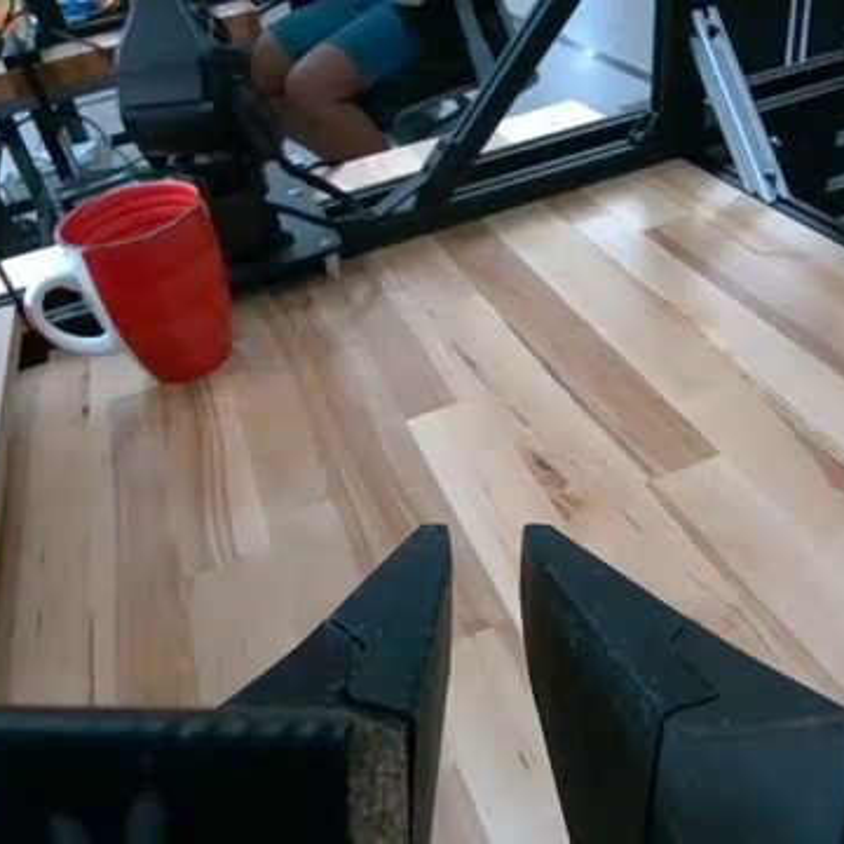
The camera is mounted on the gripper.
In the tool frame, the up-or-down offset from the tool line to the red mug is 0.7 centimetres up.
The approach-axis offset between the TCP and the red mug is 37.7 centimetres.
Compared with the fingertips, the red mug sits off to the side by 18.9 centimetres to the left.
